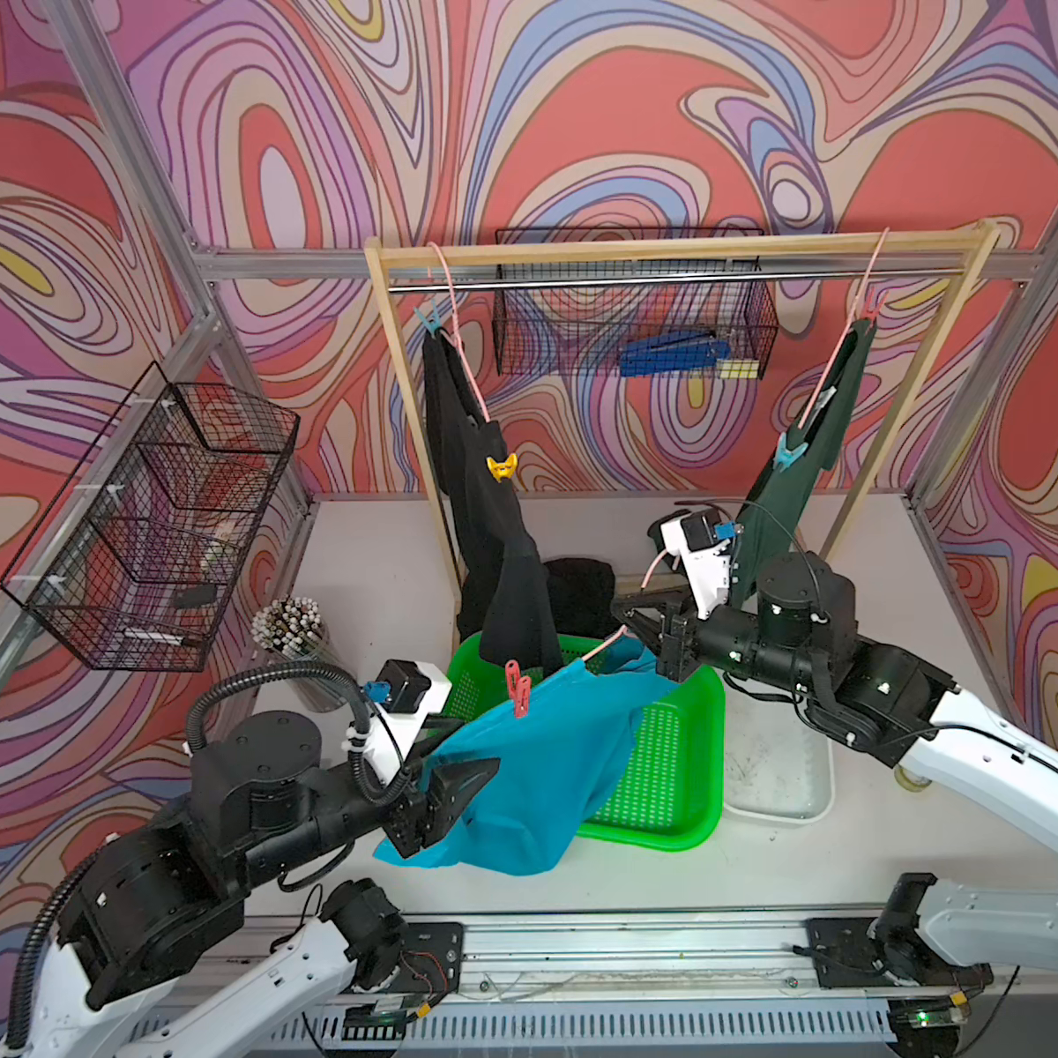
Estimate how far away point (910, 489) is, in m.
1.254
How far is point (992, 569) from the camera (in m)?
1.054
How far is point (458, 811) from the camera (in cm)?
52.7
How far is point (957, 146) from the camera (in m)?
0.823
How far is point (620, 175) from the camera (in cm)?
85.2
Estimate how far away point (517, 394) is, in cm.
110.7
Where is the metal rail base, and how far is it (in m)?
(581, 987), 0.743 m
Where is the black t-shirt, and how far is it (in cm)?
(511, 604), 68.1 cm
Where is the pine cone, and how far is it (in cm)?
(266, 624), 82.3 cm
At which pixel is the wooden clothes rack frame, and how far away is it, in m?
(382, 255), 0.606 m
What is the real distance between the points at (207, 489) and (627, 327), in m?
0.699
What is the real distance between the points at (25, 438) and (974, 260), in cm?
96.8
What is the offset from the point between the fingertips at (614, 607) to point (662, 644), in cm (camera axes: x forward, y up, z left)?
-4.5, -3.2, -4.3
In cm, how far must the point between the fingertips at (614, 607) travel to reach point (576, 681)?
8.2
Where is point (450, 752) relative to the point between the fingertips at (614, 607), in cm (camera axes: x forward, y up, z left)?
-8.5, -12.1, 14.7
